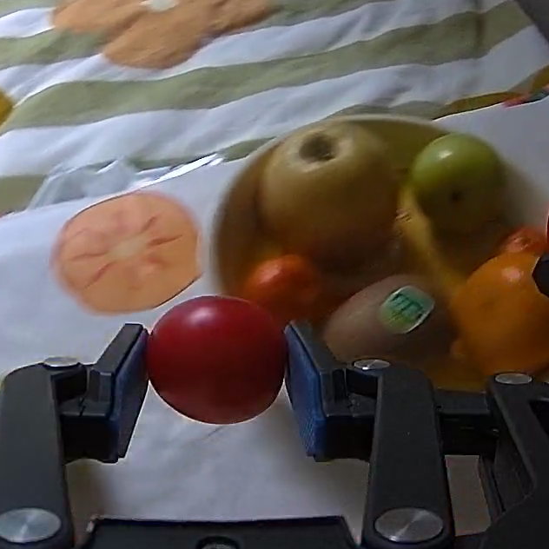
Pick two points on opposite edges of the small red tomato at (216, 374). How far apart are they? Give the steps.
Real size ≈ 2.8 cm
Opposite edges: (216, 296), (216, 423)
Size in the image = 423 − 296 = 127 px
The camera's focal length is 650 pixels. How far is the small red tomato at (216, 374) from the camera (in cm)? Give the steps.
Depth = focal length × real size ÷ size in the image = 650 × 2.8 ÷ 127 = 14.3 cm
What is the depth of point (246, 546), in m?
0.061
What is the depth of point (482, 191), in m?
0.322
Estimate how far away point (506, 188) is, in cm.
34.6
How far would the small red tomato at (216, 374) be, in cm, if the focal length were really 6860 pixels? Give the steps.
Depth = focal length × real size ÷ size in the image = 6860 × 2.8 ÷ 127 = 151.2 cm
